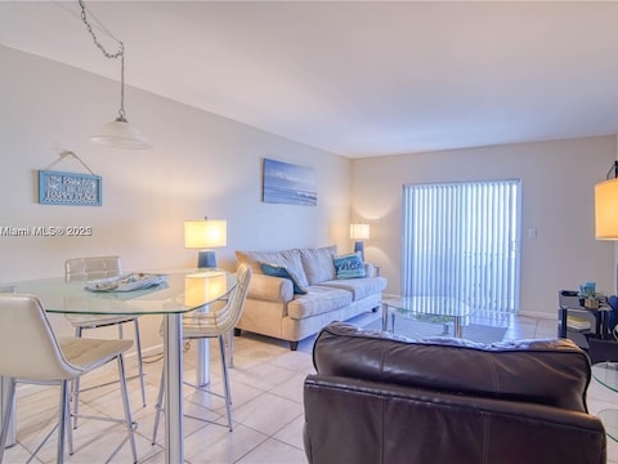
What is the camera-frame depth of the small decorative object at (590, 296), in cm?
352.5
